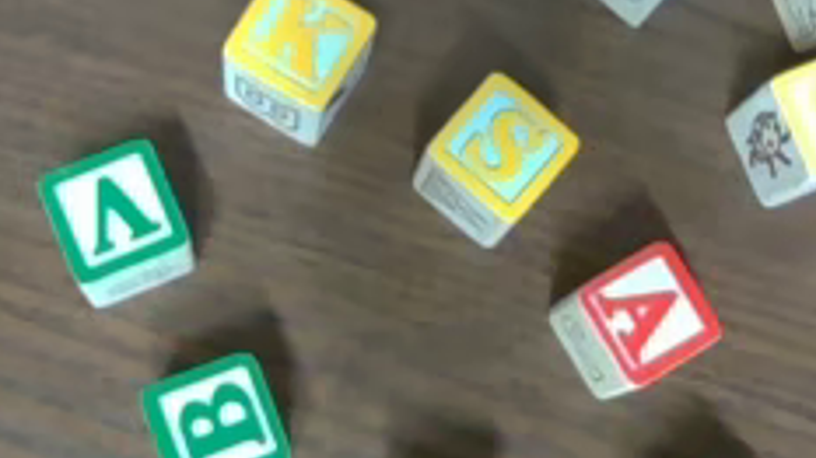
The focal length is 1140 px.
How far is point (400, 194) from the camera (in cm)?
32.0
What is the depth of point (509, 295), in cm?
32.0
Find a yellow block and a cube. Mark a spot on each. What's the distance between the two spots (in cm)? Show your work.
Yellow block: at (509, 145), depth ≈ 29.3 cm
Cube: at (299, 47), depth ≈ 29.1 cm
Gap across the image ≈ 5.9 cm
Depth gap = 29.3 - 29.1 = 0.2 cm
Distance = √(gap across the image² + depth gap²) = √(5.9² + 0.2²) = 5.9 cm
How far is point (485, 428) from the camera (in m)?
0.315
